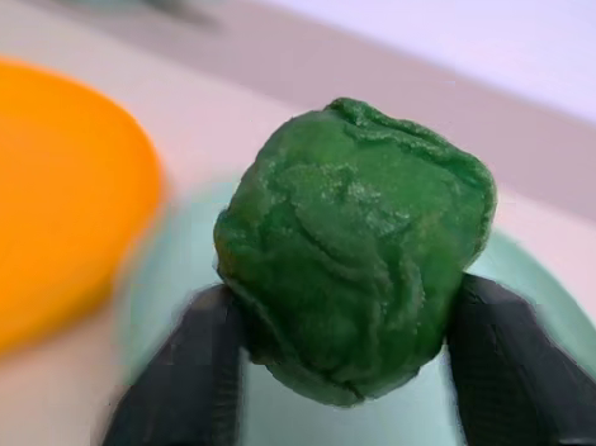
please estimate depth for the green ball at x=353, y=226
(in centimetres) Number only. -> 8.0
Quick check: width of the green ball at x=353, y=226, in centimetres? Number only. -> 4.2
